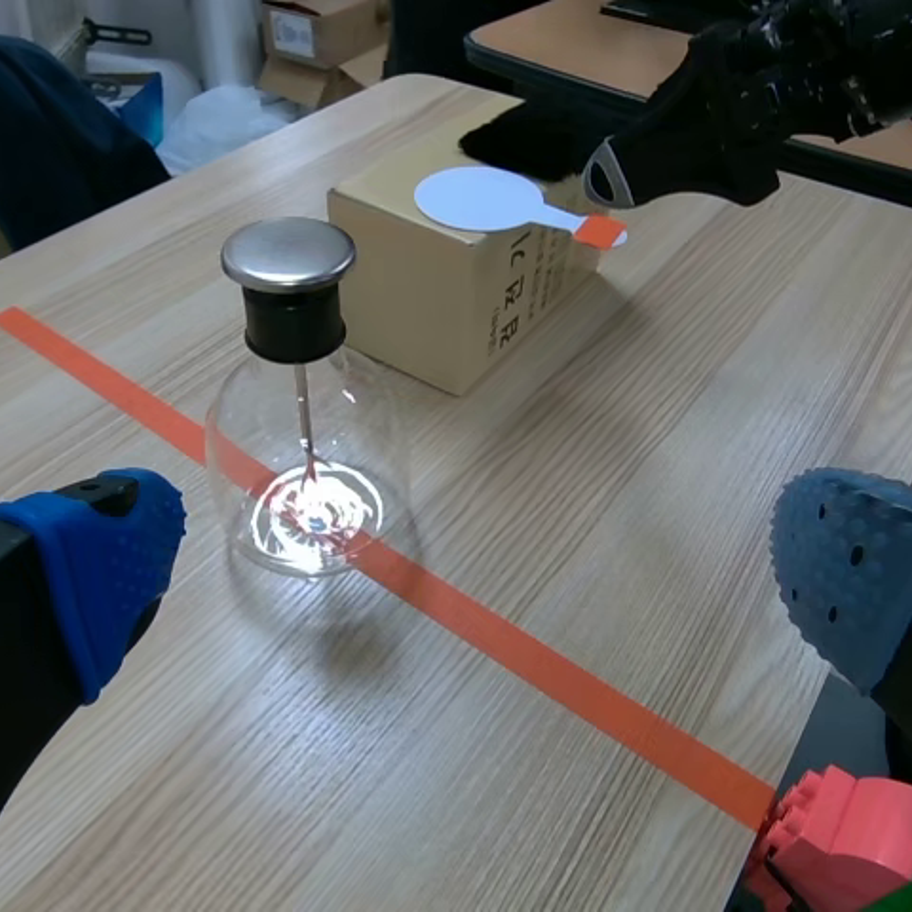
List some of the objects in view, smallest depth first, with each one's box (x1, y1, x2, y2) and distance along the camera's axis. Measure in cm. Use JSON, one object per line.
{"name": "clear glass jar", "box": [207, 218, 408, 578], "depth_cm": 31.3}
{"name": "white paper paddle", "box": [414, 165, 627, 249], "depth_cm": 40.0}
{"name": "cardboard box", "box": [329, 97, 598, 395], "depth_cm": 41.2}
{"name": "black fuzzy object", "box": [460, 103, 604, 182], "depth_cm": 42.4}
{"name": "white plastic bag", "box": [158, 86, 298, 177], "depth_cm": 225.1}
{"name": "cardboard box", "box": [258, 44, 388, 110], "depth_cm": 231.1}

